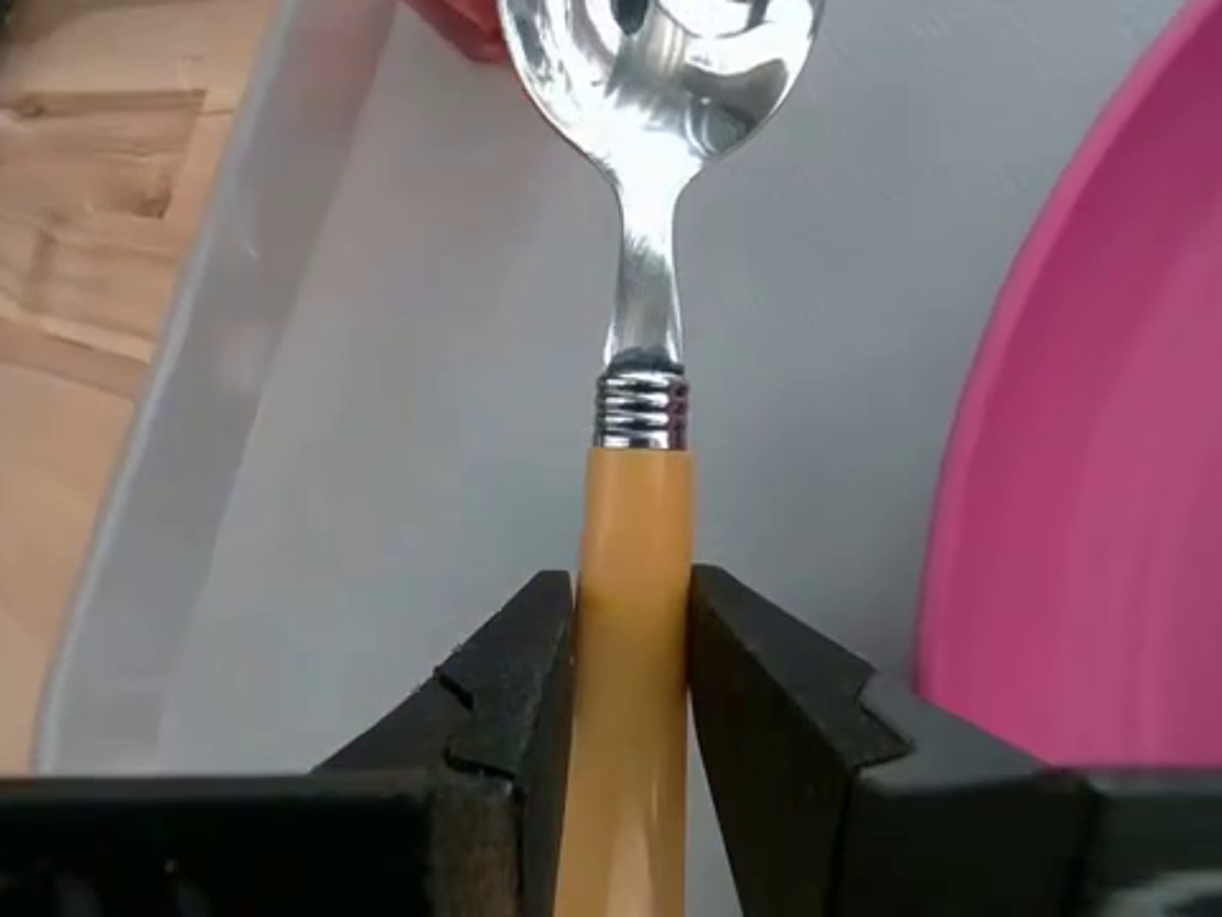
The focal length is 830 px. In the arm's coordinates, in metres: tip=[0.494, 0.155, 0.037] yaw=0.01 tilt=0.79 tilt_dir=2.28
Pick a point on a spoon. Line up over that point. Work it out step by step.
Spoon: at (658, 77)
Where the gripper would land: (642, 600)
Gap right in the picture ≈ 0.012 m
Gap up in the picture ≈ 0.065 m
Picture right, in the arm's axes = (cos(yaw), sin(yaw)) = (cos(0.01), sin(0.01)) = (1.000, 0.010)
Picture up, in the arm's axes = (-sin(yaw), cos(yaw)) = (-0.010, 1.000)
Move = gap right × picture right + gap up × picture up = 0.012 × (1.000, 0.010) + 0.065 × (-0.010, 1.000) = (0.011, 0.065) m
Goal = tip + move = (0.494, 0.155) + (0.011, 0.065) = (0.505, 0.220) m
Distance to move = √(0.011² + 0.065²) = 0.066 m
Already lined up (within 0.02 m)? 0.066 ≥ 0.02, so no
